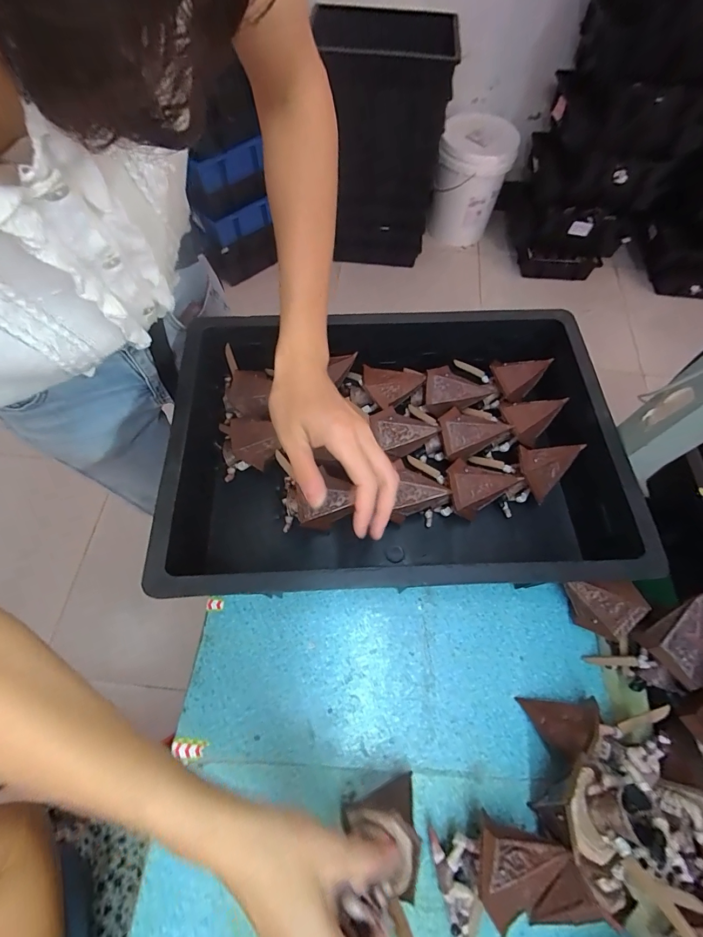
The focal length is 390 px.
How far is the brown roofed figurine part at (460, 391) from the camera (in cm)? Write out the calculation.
Opposite edges: (425, 407), (493, 386)
Actual size ≈ 8.6 cm
Size in pixels = sqrt((493 - 425)^2 + (407 - 386)^2) = 71 px
Depth = focal length * actual size / size in pixels = 390 * 8.6 / 71 = 47.2 cm
